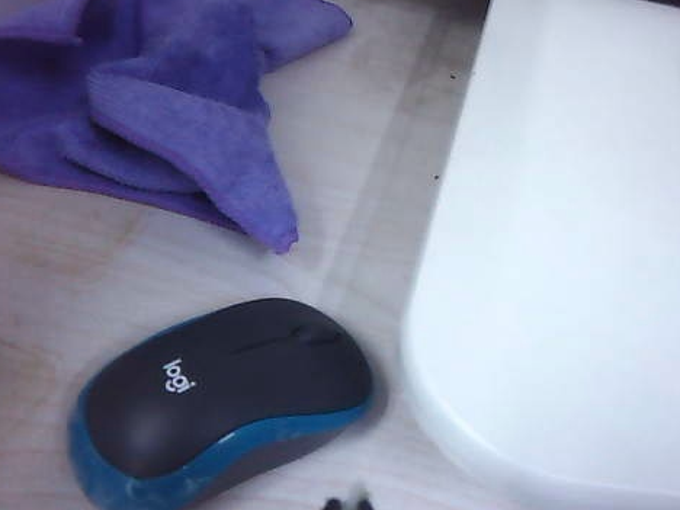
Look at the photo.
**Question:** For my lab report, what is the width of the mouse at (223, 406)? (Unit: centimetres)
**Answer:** 5.5 centimetres wide.

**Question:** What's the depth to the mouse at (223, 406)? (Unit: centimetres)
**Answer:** Depth: 19.8 centimetres.

